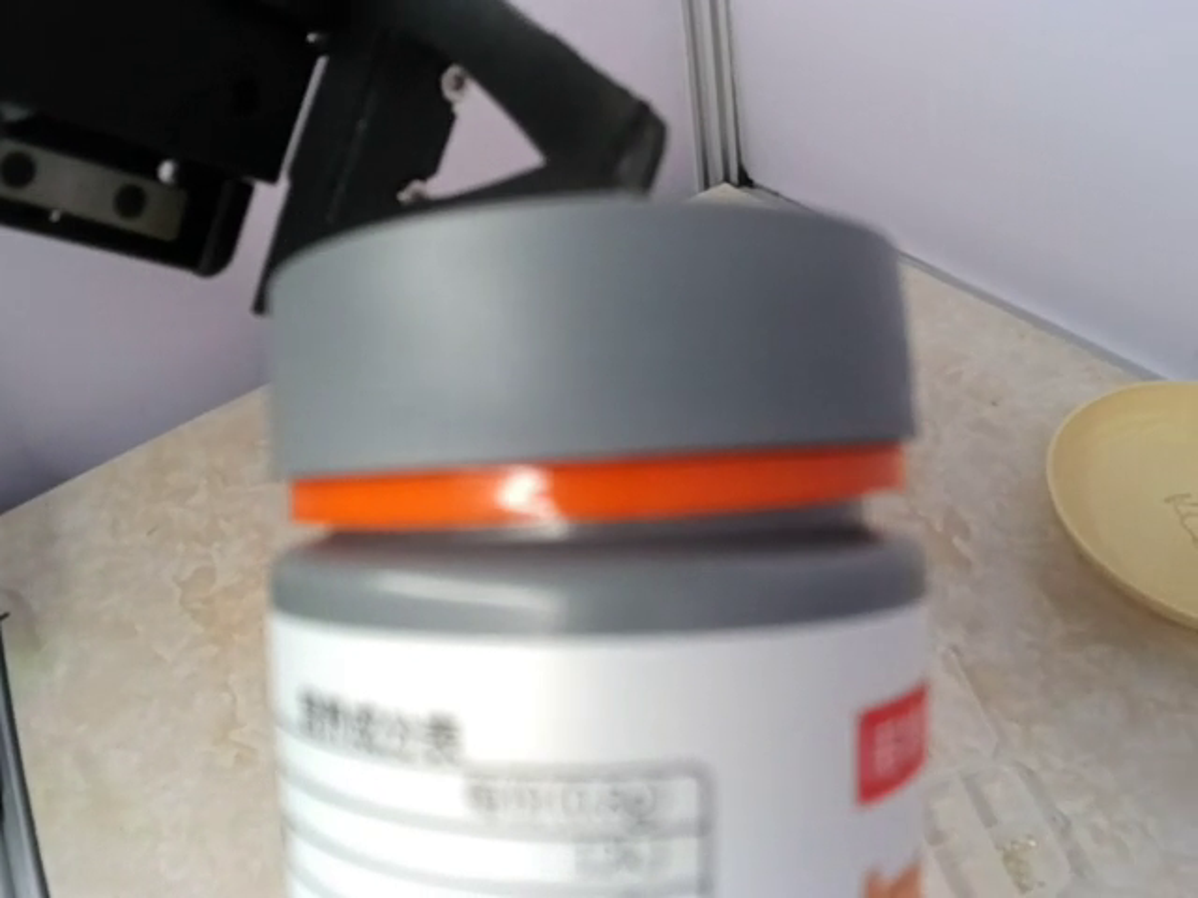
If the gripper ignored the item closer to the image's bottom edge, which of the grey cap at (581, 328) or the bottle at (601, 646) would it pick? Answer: the grey cap
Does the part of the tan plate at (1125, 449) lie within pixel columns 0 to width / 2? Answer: no
